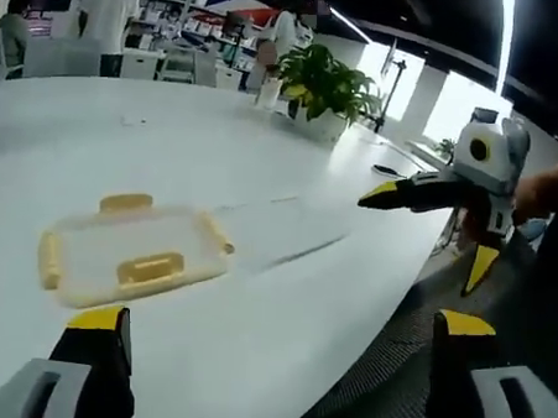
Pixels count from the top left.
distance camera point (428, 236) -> 52.1 cm.
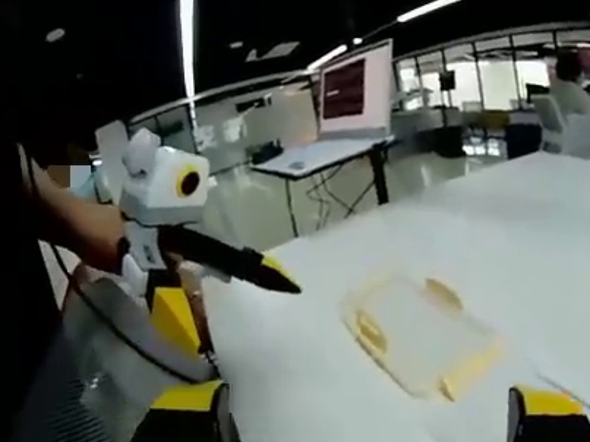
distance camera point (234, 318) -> 42.7 cm.
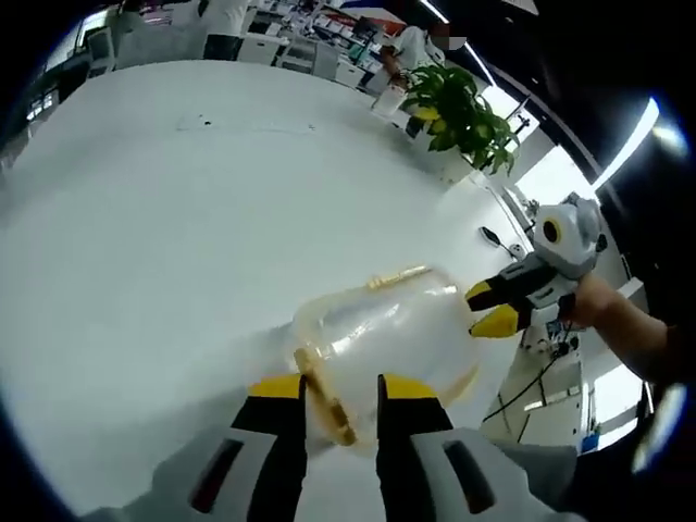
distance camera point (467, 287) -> 37.8 cm.
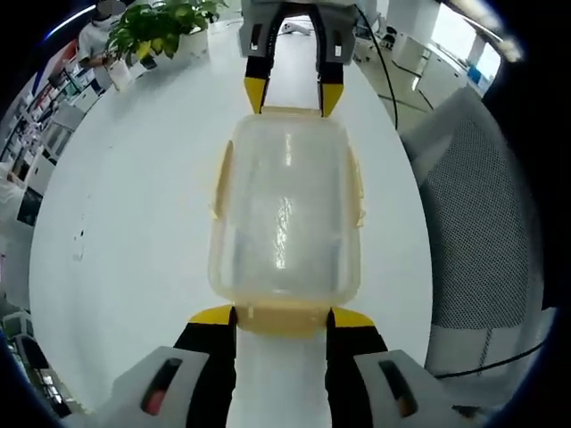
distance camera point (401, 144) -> 26.0 cm.
